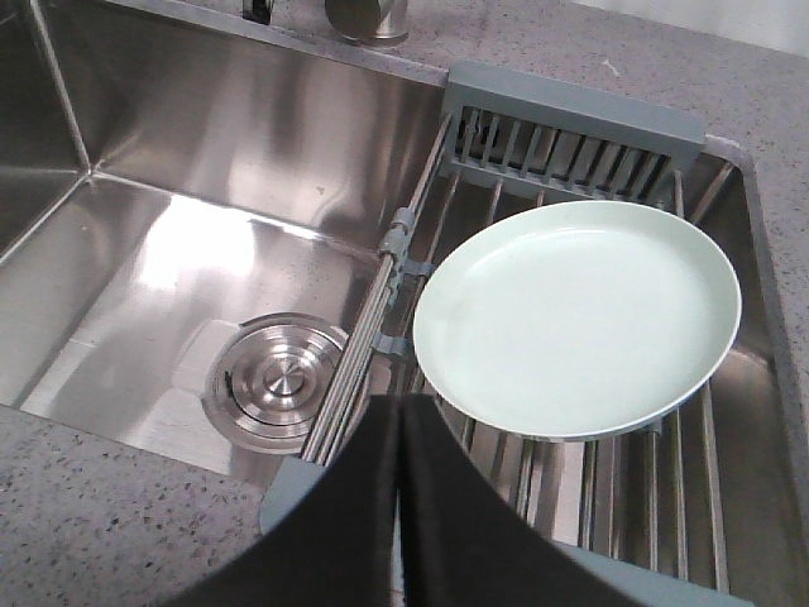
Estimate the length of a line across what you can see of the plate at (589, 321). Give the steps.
Real size ≈ 17.8 cm
Opposite edges: (413, 321), (738, 321)
Size in pixels = 738 - 413 = 325 px
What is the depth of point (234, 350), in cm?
54.6
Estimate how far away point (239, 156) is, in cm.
59.4
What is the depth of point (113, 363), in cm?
52.3
